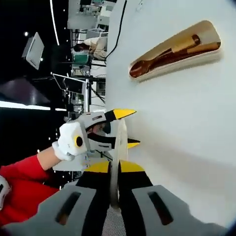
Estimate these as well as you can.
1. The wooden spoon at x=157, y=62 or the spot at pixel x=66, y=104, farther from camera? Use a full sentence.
Seen from the camera, of the wooden spoon at x=157, y=62 and the spot at pixel x=66, y=104 the further one is the spot at pixel x=66, y=104.
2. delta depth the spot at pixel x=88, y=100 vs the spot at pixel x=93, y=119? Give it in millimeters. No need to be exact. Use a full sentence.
Relative to the camera, the spot at pixel x=88, y=100 is deeper than the spot at pixel x=93, y=119 by 408mm.
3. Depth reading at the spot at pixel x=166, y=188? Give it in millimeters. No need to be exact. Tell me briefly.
The depth of the spot at pixel x=166, y=188 is 154mm.
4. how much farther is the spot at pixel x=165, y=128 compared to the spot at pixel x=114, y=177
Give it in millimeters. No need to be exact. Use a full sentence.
Seen from the camera, the spot at pixel x=165, y=128 lies further off than the spot at pixel x=114, y=177 by about 91mm.
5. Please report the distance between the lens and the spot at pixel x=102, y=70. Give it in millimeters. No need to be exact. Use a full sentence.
From where the picture was taken, the spot at pixel x=102, y=70 is about 1860mm away.
